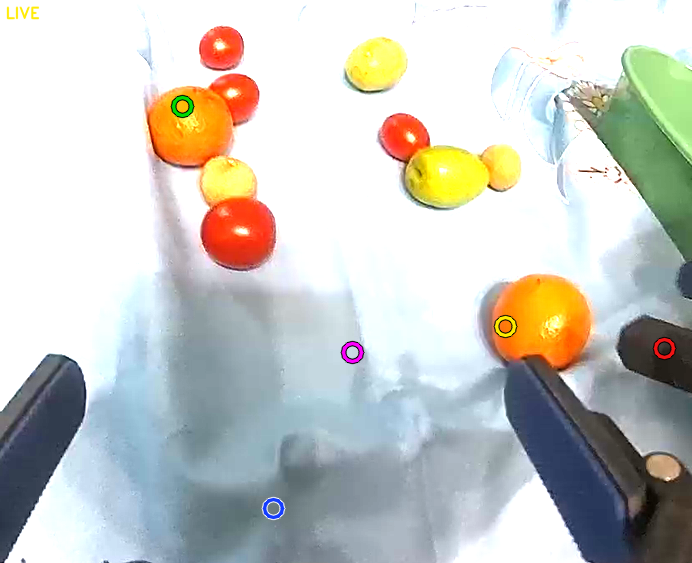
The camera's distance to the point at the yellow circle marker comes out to 20.8 cm.
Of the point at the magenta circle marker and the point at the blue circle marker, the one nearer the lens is the point at the blue circle marker.
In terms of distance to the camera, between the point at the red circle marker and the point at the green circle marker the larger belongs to the point at the green circle marker.
